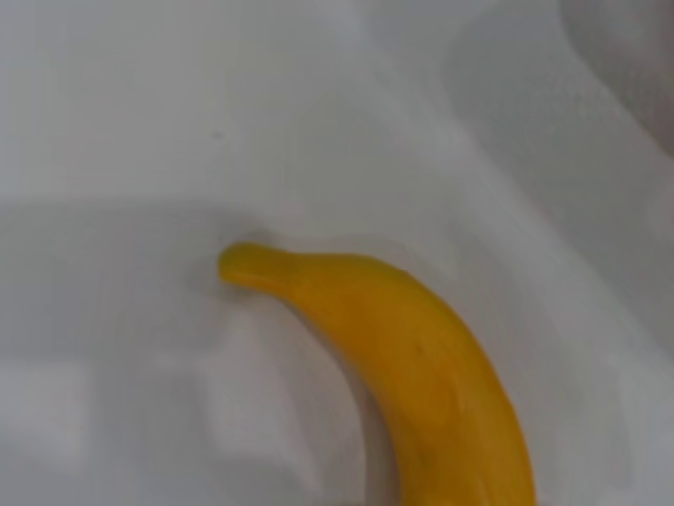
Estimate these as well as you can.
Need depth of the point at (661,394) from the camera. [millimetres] Maybe 212 millimetres.
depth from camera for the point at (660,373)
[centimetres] About 21.3 centimetres from the camera.
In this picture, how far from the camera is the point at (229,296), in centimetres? The camera is 20.2 centimetres from the point at (229,296).
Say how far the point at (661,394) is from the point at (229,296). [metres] Around 0.145 metres.
